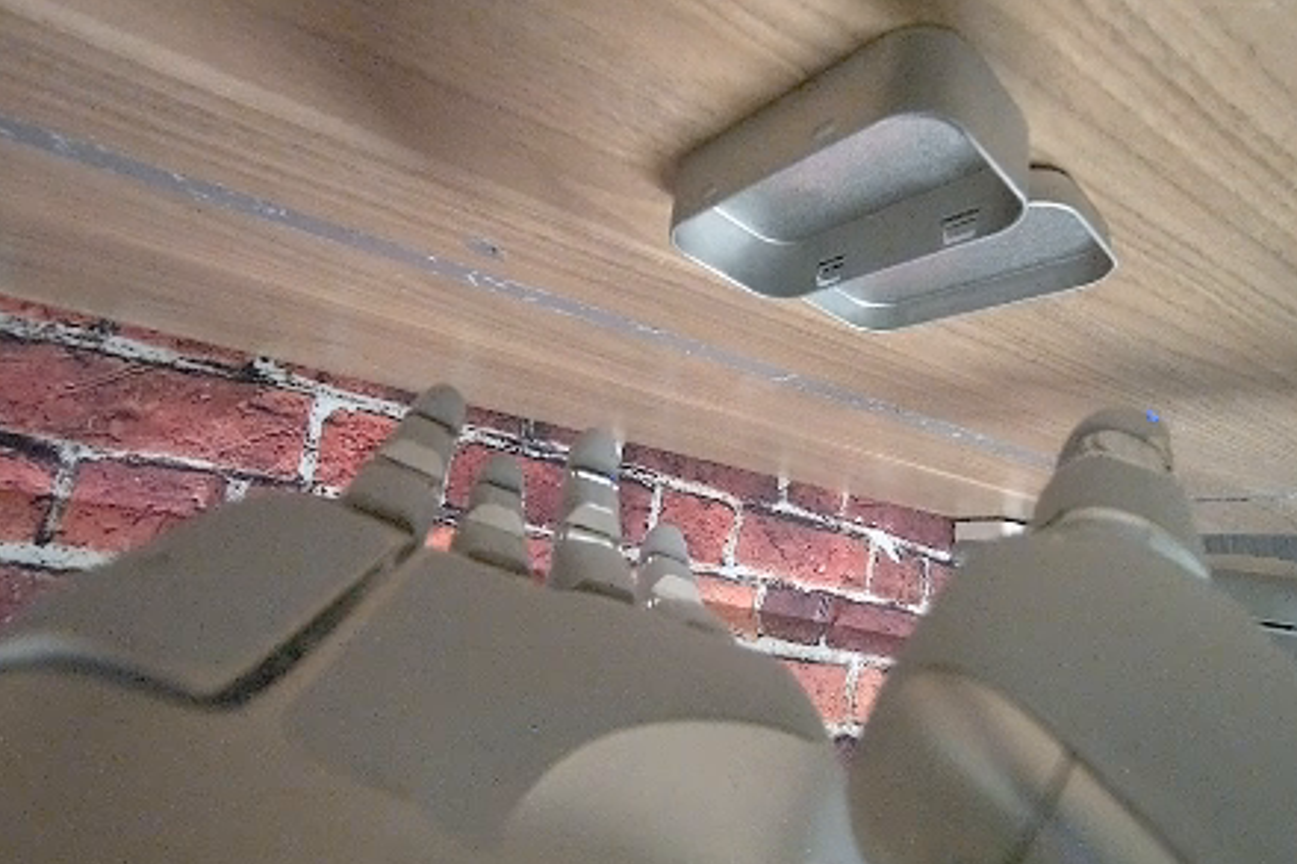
| the tin tip-to-tip length | 9.8cm |
